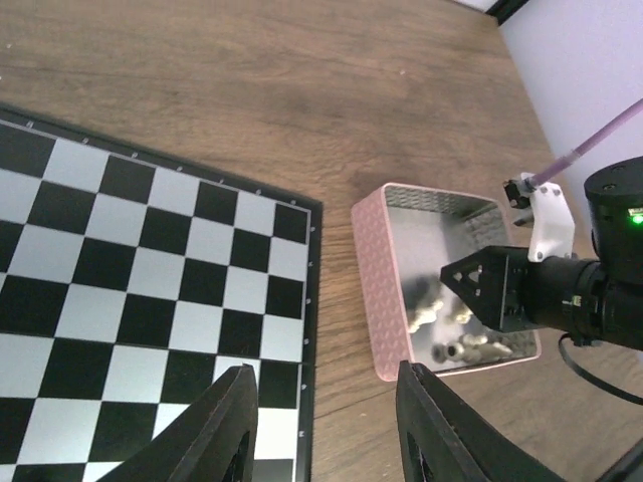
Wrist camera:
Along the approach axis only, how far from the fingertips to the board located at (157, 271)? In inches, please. Roughly 6.3 in ahead of the tips.
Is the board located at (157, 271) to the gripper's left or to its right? Pretty sure it's left.
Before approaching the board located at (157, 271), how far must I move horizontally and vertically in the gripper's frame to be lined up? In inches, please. Move 4.5 in to the left and 2.2 in down.
